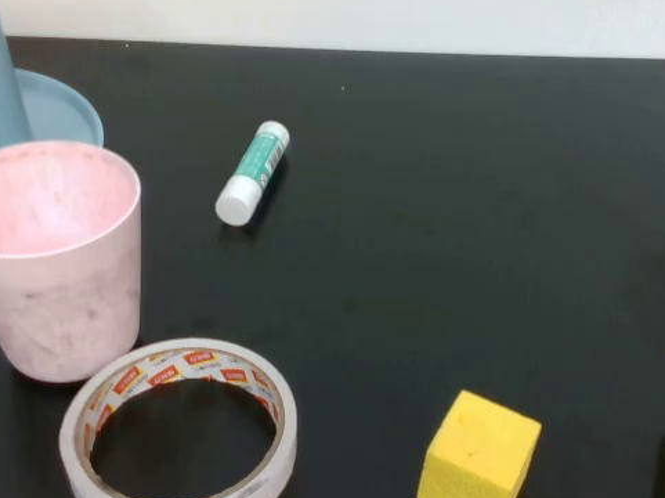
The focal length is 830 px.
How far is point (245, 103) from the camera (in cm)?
54.1
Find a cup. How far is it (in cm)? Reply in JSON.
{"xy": [47, 256], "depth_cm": 31.1}
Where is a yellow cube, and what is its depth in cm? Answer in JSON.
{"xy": [479, 464], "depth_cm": 30.4}
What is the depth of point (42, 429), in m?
0.347
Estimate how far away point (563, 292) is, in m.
0.425
